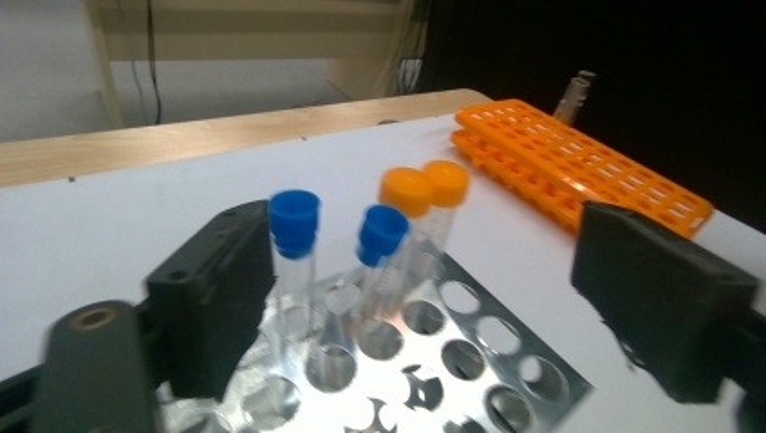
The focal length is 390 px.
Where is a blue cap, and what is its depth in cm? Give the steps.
Position in the image: (293, 204)
Edges: (294, 190), (294, 258)
Size in the image = 258 − 190 = 68 px
Actual size ≈ 2.1 cm
Depth = focal length × actual size ÷ size in the image = 390 × 2.1 ÷ 68 = 12.0 cm
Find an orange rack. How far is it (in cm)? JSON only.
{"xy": [550, 163], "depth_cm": 37.2}
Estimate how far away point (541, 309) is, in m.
0.290
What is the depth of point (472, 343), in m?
0.162
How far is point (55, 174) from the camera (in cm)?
32.4
